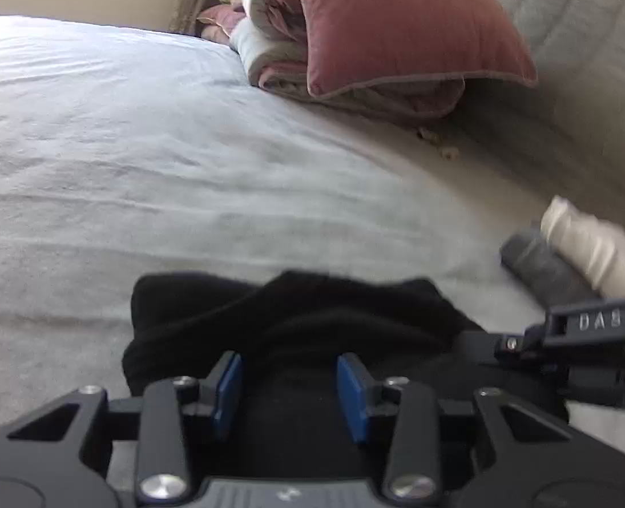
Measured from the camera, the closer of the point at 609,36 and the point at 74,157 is the point at 74,157.
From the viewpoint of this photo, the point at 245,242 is 282 mm away.
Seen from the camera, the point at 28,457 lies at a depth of 57 mm.
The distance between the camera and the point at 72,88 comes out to 446 mm.
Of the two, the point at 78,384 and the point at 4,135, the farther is the point at 4,135.
